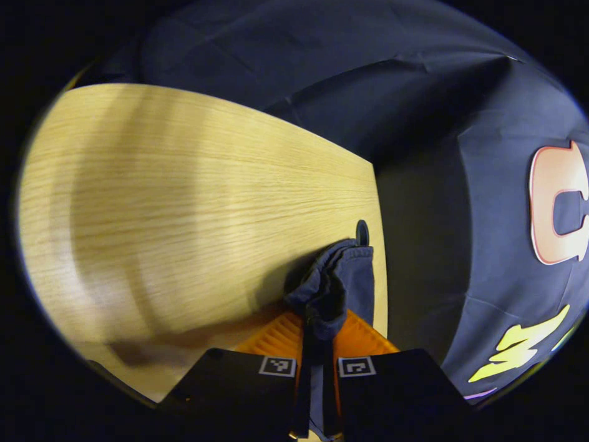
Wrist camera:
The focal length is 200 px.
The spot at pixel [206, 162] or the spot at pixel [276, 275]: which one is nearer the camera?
The spot at pixel [206, 162]
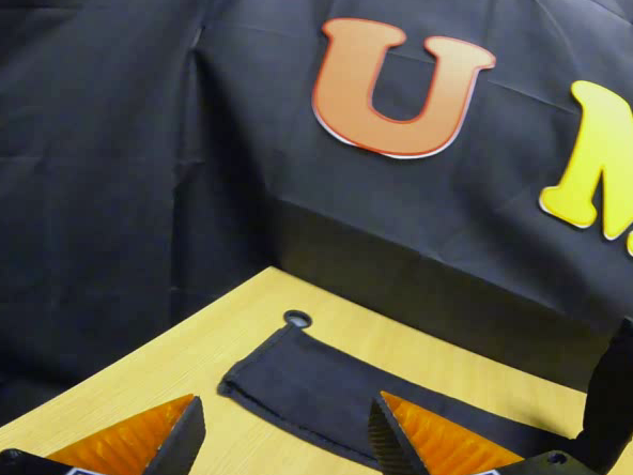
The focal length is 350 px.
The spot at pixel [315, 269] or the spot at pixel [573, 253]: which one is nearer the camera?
The spot at pixel [573, 253]
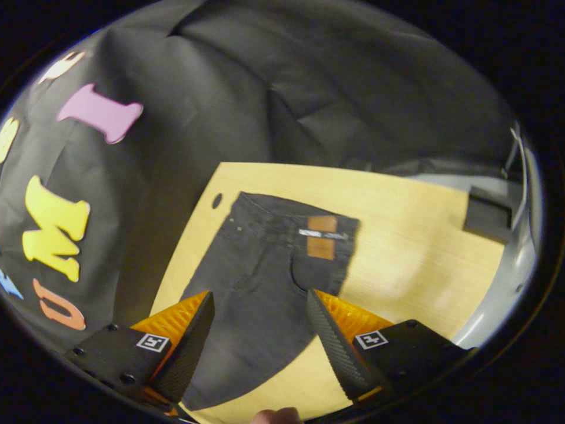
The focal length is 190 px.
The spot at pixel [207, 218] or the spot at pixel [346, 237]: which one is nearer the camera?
The spot at pixel [346, 237]
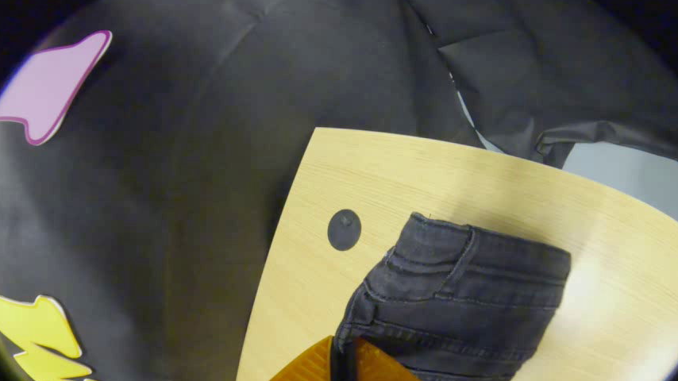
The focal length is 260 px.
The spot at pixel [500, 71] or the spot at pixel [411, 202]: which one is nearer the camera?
The spot at pixel [411, 202]
